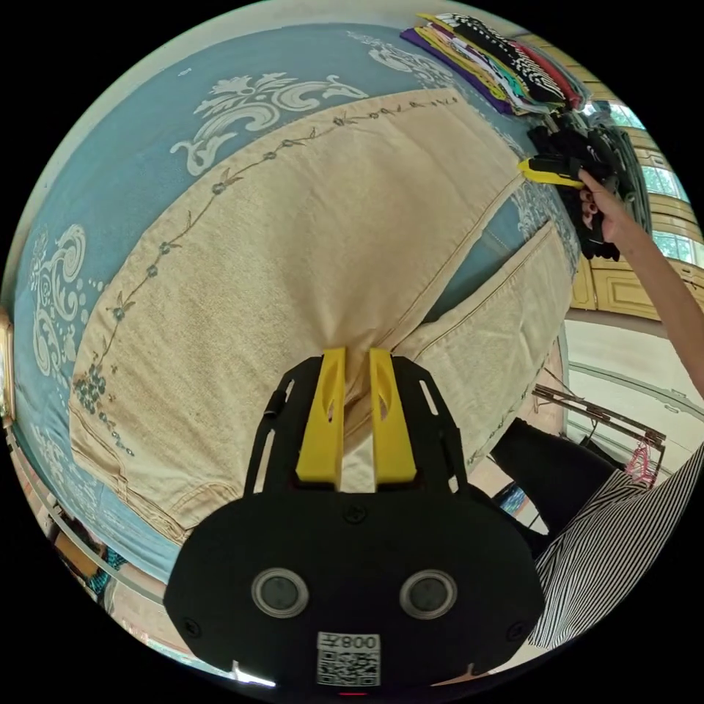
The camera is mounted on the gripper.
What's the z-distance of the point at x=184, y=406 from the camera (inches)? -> ~7.3 inches
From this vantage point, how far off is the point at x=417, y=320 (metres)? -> ~0.235 metres
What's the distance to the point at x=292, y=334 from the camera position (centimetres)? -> ~20.6 centimetres
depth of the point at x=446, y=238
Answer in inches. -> ~9.4 inches
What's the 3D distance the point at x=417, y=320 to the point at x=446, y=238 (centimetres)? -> ~12.9 centimetres
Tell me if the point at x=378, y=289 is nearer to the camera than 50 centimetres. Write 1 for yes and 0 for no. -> 1
